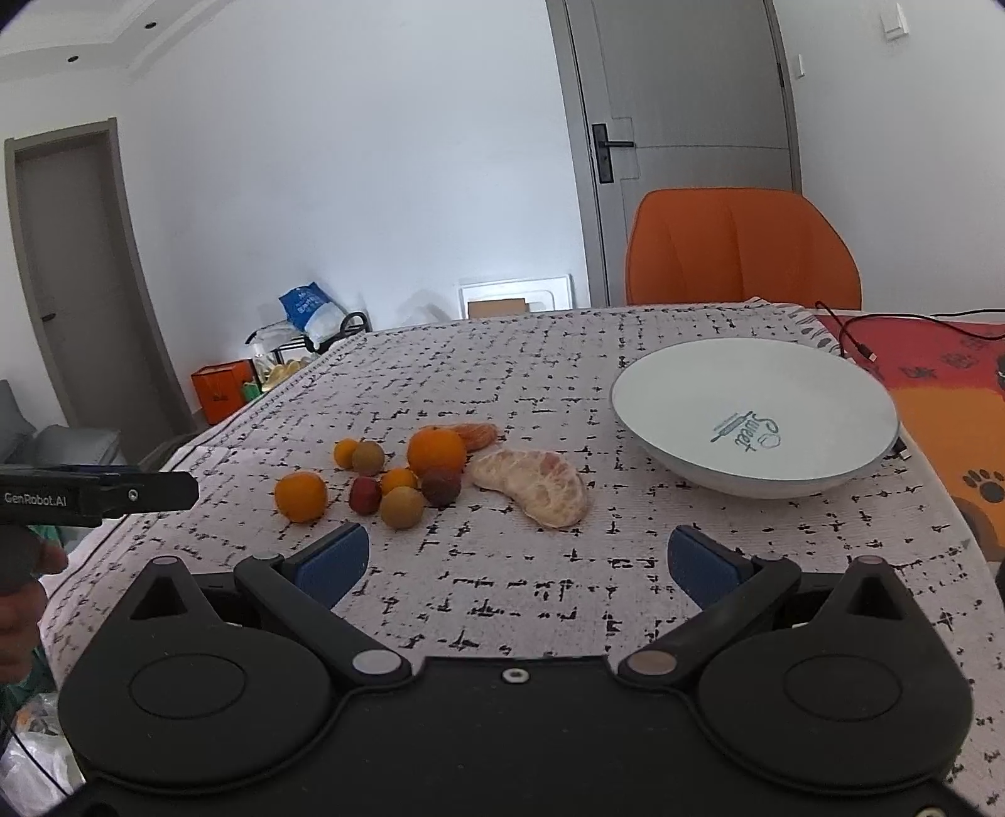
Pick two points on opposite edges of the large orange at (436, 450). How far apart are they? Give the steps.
True size ~ 4.0 cm
Edge pixels: (407, 454), (465, 447)
Size in pixels = sqrt((465 - 407)**2 + (454 - 447)**2) = 58 px
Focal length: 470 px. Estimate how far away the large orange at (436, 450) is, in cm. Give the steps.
Distance from the camera = focal length * true size / size in pixels = 470 * 4.0 / 58 = 32.4 cm
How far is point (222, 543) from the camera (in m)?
0.280
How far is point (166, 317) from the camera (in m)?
2.242
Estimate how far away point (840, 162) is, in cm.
103.5
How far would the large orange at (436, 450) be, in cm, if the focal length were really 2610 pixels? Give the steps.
Distance from the camera = focal length * true size / size in pixels = 2610 * 4.0 / 58 = 180.0 cm
